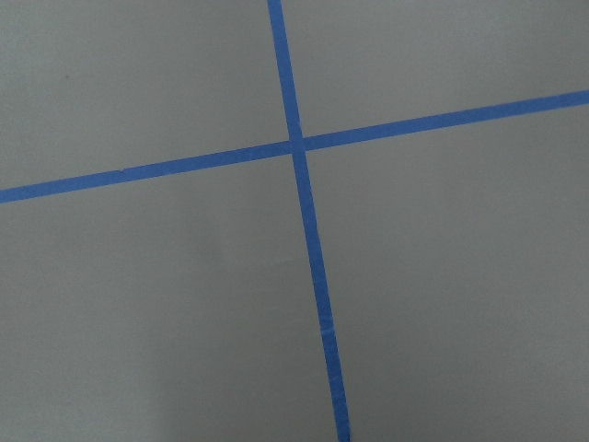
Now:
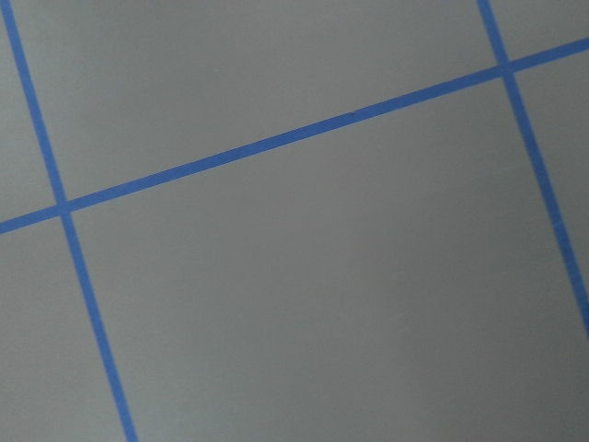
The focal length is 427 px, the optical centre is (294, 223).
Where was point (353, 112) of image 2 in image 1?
[125, 170]
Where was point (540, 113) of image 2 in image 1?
[333, 201]
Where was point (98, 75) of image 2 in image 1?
out of view
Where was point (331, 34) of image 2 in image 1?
[114, 79]
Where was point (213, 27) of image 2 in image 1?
out of view
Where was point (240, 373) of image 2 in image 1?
out of view
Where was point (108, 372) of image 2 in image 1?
out of view
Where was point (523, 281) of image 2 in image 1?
[287, 390]
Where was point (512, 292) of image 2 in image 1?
[273, 401]
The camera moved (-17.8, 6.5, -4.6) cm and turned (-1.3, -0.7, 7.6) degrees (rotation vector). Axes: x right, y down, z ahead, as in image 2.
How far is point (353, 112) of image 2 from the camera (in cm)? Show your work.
Same point in image 1: (125, 170)
Lens distortion: small
Without the rotation = (125, 170) rotated by (1.3, 0.7, -7.6) degrees = (124, 183)
Disparity in x = 124 − 353 = -229 px
Pixels from centre = 124 − 294 = -170 px
Depth = (focal length × move right − pixels from centre × move ahead) / disparity = (427 × (-17.8) − (-170) × (-4.6)) / (-229) = (-7600.6 − 782) / (-229) = -8382.6 / (-229) = 36.6 cm
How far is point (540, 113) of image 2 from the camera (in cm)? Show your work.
Same point in image 1: (333, 201)
Lens distortion: small
Without the rotation = (333, 201) rotated by (1.3, 0.7, -7.6) degrees = (334, 186)
Disparity in x = 334 − 540 = -206 px
Pixels from centre = 334 − 294 = 40 px
Depth = (focal length × move right − pixels from centre × move ahead) / disparity = (427 × (-17.8) − 40 × (-4.6)) / (-206) = (-7600.6 − (-184)) / (-206) = -7416.6 / (-206) = 36.0 cm
